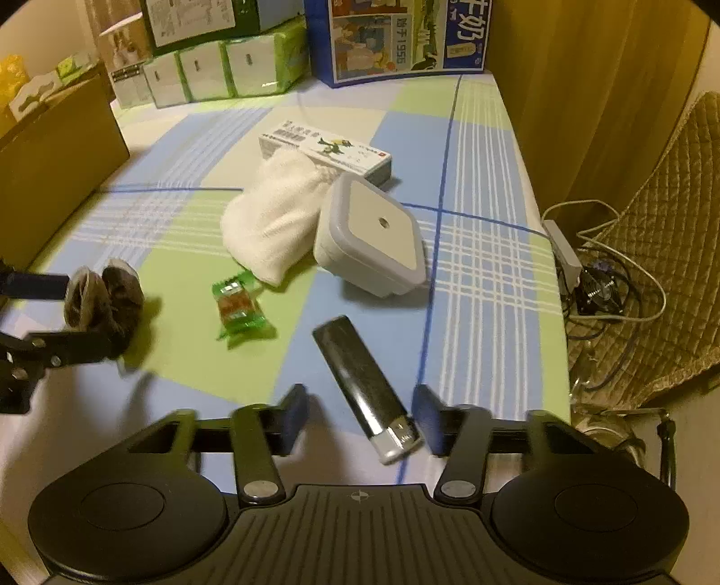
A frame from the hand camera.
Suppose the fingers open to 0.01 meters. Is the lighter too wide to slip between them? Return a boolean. true
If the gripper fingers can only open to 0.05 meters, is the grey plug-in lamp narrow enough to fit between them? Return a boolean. false
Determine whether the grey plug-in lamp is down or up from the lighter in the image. up
